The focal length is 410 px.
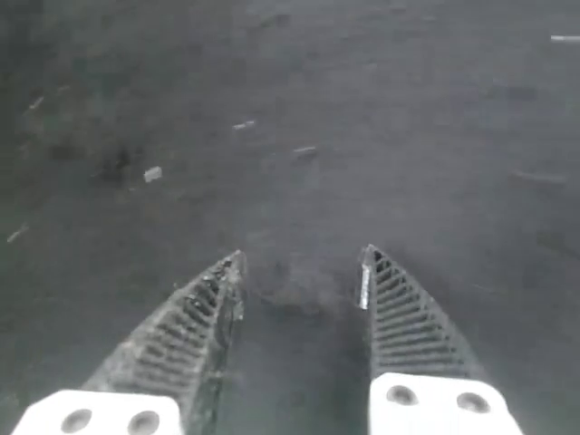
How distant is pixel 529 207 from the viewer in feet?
0.438

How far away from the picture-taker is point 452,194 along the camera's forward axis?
0.133 m

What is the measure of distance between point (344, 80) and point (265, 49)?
0.027 meters

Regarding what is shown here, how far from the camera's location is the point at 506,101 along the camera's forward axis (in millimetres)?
132

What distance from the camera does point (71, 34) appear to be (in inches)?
5.10

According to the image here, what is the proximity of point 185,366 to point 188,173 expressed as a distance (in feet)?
0.213

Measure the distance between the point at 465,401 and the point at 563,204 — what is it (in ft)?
0.290

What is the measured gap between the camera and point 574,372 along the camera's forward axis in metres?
0.135

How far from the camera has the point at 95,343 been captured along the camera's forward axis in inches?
5.25

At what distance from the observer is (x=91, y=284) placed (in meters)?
0.133

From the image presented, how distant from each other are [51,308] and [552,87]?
0.576ft

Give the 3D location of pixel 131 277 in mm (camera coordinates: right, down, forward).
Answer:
(-49, 21, 133)

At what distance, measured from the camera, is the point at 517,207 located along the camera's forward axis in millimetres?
133

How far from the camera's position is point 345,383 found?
135mm

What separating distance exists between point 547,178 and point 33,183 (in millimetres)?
164

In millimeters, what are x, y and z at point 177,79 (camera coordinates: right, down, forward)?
(-34, -42, 130)

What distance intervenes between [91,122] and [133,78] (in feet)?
0.063

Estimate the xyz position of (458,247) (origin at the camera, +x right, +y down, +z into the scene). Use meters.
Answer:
(0.056, 0.012, 0.134)
